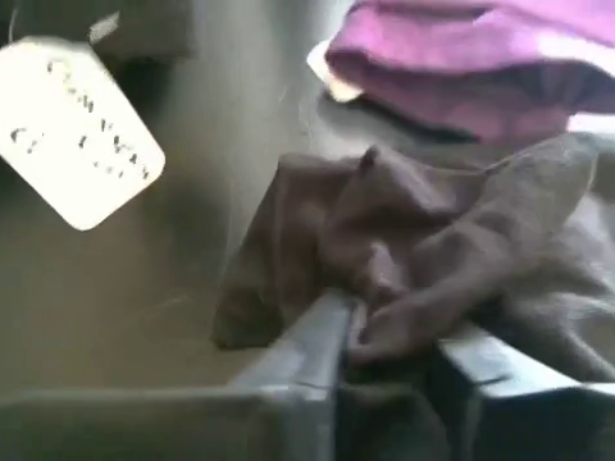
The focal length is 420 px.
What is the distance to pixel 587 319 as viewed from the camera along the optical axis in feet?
0.293

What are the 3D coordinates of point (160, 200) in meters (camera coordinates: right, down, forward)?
(-0.050, -0.010, 0.146)

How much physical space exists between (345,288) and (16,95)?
99 mm

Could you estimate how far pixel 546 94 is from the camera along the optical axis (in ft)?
0.469

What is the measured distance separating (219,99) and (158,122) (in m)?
0.026

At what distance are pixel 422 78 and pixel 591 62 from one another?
0.056m

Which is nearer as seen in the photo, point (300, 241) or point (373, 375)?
point (373, 375)

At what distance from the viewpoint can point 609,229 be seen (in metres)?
0.110

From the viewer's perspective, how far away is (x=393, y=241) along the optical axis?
0.101 metres

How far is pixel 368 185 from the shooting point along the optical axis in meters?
0.105

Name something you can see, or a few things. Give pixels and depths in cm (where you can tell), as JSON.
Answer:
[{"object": "dark brown towel", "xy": [458, 255], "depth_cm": 9.1}, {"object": "white tag", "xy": [58, 129]}]

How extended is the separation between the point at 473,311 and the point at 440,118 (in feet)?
0.292

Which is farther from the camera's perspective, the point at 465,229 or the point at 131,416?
the point at 465,229

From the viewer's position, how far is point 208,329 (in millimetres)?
124

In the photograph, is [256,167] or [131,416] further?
[256,167]

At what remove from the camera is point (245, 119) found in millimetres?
166

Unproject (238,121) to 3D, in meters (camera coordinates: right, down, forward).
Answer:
(-0.027, -0.043, 0.166)

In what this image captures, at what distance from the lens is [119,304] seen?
12.7cm
